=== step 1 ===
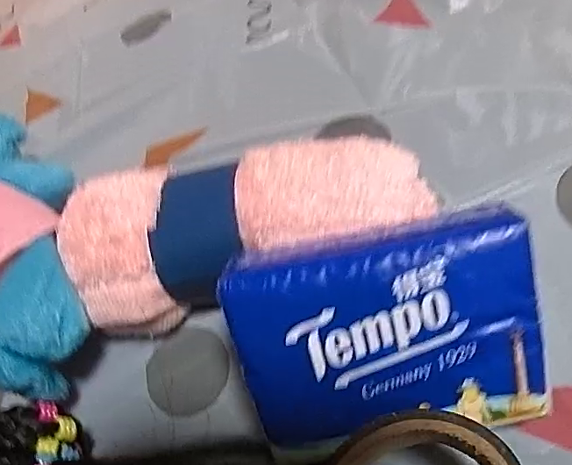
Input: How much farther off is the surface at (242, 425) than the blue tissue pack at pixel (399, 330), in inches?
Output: 1.6 inches
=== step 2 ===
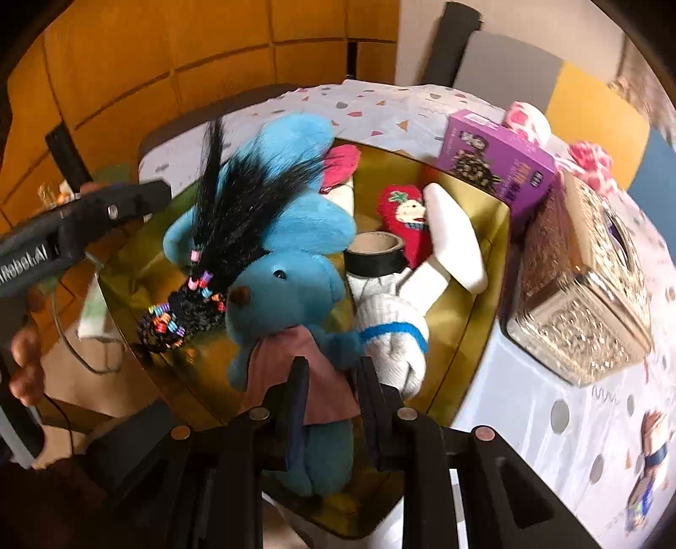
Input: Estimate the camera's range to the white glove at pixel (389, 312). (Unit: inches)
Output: 5.4 inches
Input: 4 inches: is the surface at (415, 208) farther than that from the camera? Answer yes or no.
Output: yes
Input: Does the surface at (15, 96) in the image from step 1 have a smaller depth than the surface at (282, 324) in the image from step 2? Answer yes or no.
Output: no
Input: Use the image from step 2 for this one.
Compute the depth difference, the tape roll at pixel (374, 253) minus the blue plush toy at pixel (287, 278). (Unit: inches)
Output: 1.3 inches
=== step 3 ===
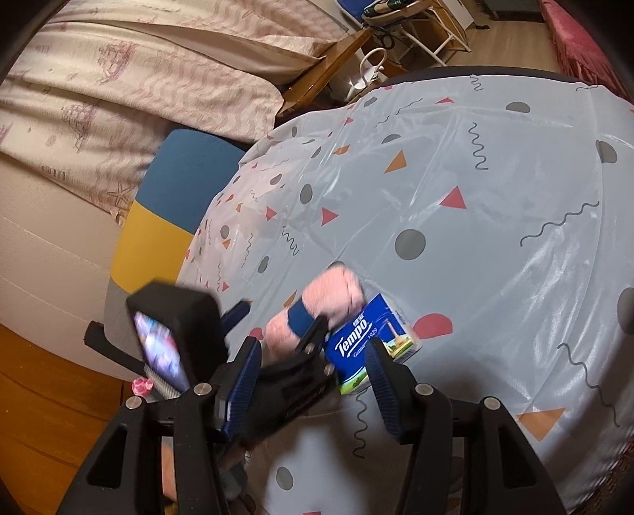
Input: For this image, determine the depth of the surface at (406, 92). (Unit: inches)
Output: 10.9 inches
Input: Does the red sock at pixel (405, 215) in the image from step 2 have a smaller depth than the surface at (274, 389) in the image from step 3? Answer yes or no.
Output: no
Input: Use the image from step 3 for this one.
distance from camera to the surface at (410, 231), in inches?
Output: 8.3 inches
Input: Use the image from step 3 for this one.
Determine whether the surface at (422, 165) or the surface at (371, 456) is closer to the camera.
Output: the surface at (371, 456)
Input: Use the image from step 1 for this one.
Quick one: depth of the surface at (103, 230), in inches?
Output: 6.4 inches
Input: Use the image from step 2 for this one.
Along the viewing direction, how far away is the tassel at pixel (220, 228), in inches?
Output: 5.7 inches
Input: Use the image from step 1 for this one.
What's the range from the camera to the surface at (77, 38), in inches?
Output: 12.0 inches
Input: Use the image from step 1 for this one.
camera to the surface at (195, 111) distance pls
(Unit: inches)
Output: 9.3 inches
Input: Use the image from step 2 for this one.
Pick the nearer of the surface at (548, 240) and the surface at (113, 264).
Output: the surface at (548, 240)
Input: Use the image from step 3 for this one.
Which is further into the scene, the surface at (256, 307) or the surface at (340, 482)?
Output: the surface at (256, 307)
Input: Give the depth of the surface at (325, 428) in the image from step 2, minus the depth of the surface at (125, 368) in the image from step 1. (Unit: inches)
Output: -2.2 inches
